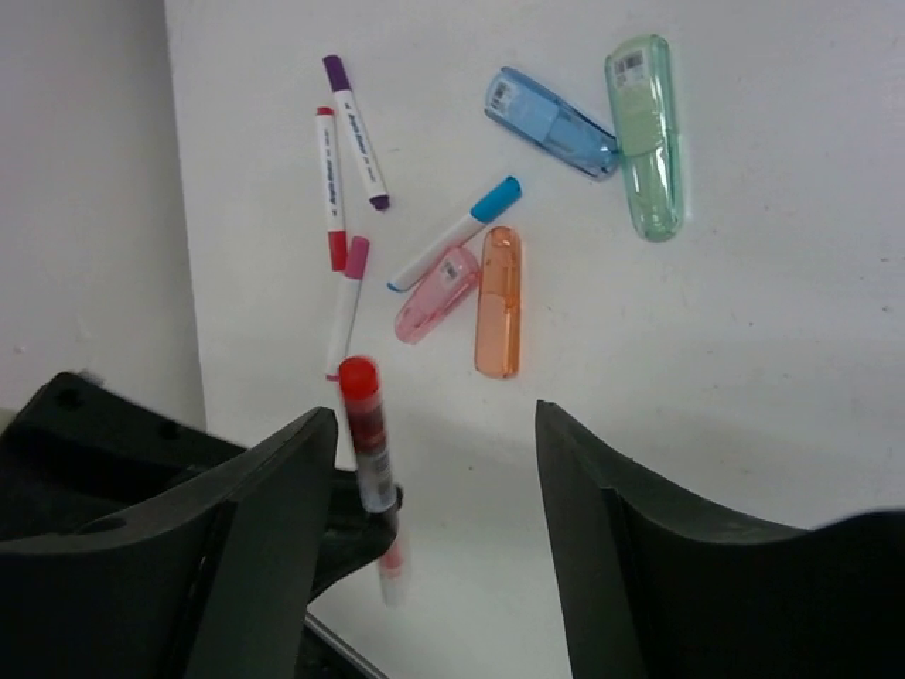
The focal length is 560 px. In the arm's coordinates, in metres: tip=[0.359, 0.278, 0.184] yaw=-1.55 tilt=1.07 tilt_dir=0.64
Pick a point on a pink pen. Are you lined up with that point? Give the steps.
Pink pen: at (349, 286)
Going straight down, the gripper lands at: (435, 415)
Gap right in the picture ~ -0.249 m
Gap up in the picture ~ 0.041 m
Picture right, in the arm's axes = (cos(yaw), sin(yaw)) = (cos(-1.55), sin(-1.55)) = (0.021, -1.000)
Picture up, in the arm's axes = (-sin(yaw), cos(yaw)) = (1.000, 0.021)
Move = gap right * picture right + gap up * picture up = -0.249 * (0.021, -1.000) + 0.041 * (1.000, 0.021) = (0.036, 0.250) m
New position = tip + move = (0.359, 0.278) + (0.036, 0.250) = (0.395, 0.528) m
Distance to move = sqrt(0.036**2 + 0.250**2) = 0.253 m
Lined up (within 0.02 m)? 0.253 >= 0.02, so no
